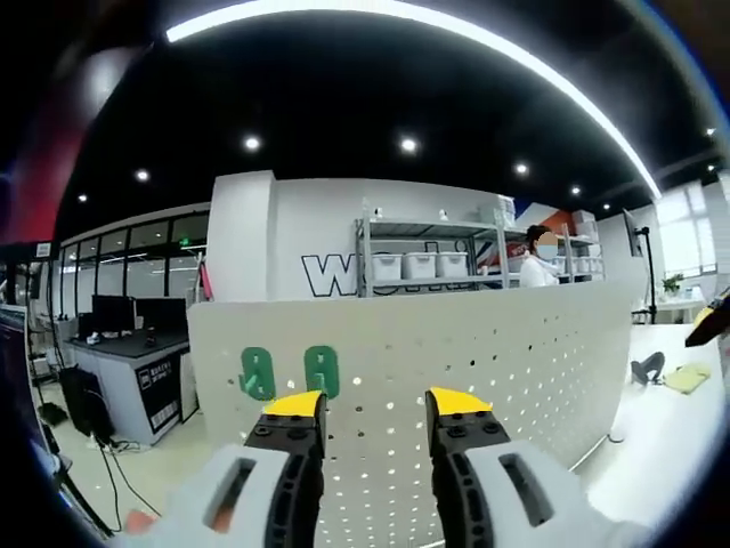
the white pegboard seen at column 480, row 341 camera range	0.20 metres
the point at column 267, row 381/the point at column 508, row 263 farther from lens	the point at column 508, row 263
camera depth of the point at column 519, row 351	0.20 metres
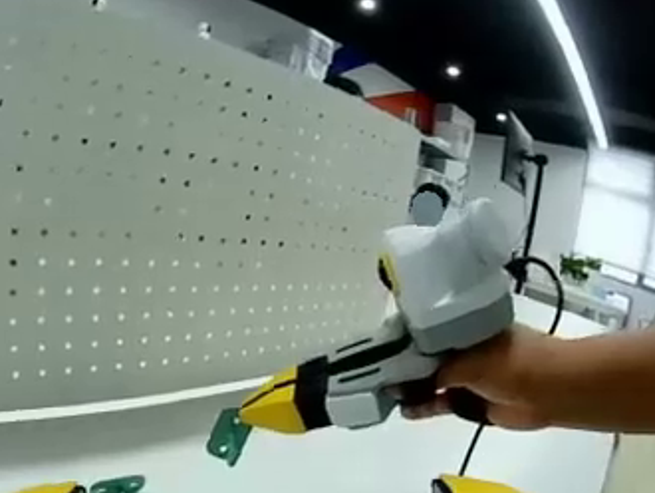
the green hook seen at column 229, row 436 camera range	0.26 metres
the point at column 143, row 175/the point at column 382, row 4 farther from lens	the point at column 382, row 4
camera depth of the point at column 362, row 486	0.33 metres
